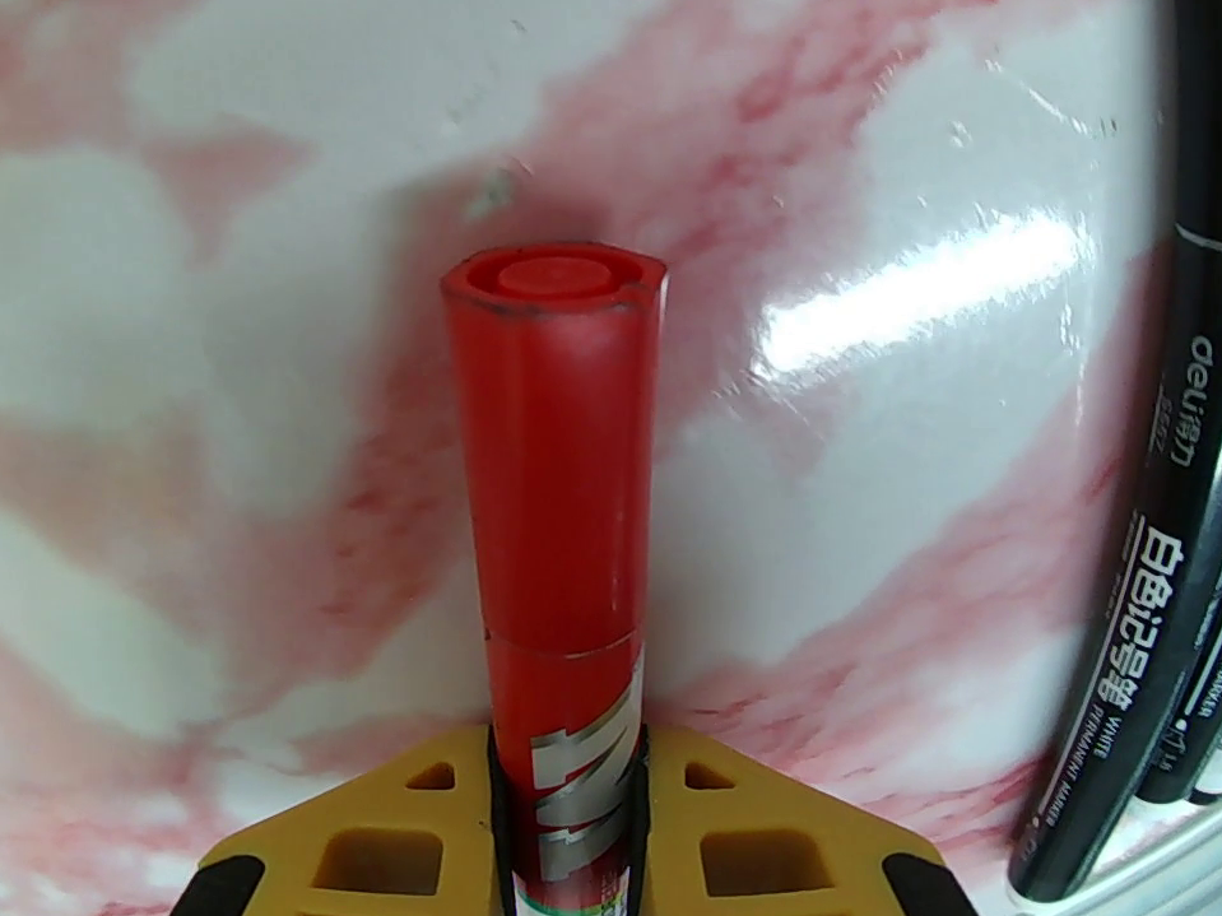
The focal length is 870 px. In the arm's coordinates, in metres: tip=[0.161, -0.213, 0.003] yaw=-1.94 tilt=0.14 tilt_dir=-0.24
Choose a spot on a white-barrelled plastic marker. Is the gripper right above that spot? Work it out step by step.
White-barrelled plastic marker: at (572, 880)
Spot straight below the gripper: (522, 735)
Error right in the image ~ 0.005 m
Error up in the image ~ -0.008 m
Image right, in the arm's axes = (cos(yaw), sin(yaw)) = (cos(-1.94), sin(-1.94)) = (-0.361, -0.933)
Image up, in the arm's axes = (-sin(yaw), cos(yaw)) = (0.933, -0.361)
Move = error right * image right + error up * image up = 0.005 * (-0.361, -0.933) + (-0.008) * (0.933, -0.361) = (-0.009, -0.002) m
Target = tip + move = (0.161, -0.213) + (-0.009, -0.002) = (0.152, -0.215) m
Distance to move = sqrt((-0.009)**2 + (-0.002)**2) = 0.009 m
Lined up (within 0.02 m)? 0.009 < 0.02, so yes
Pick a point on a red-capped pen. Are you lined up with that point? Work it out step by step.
Red-capped pen: at (556, 501)
Spot straight below the gripper: (522, 735)
Error right in the image ~ 0.003 m
Error up in the image ~ 0.042 m
Image right, in the arm's axes = (cos(yaw), sin(yaw)) = (cos(-1.94), sin(-1.94)) = (-0.361, -0.933)
Image up, in the arm's axes = (-sin(yaw), cos(yaw)) = (0.933, -0.361)
Move = error right * image right + error up * image up = 0.003 * (-0.361, -0.933) + 0.042 * (0.933, -0.361) = (0.038, -0.018) m
Target = tip + move = (0.161, -0.213) + (0.038, -0.018) = (0.199, -0.231) m
Distance to move = sqrt(0.038**2 + (-0.018)**2) = 0.042 m
Lined up (within 0.02 m)? 0.042 >= 0.02, so no
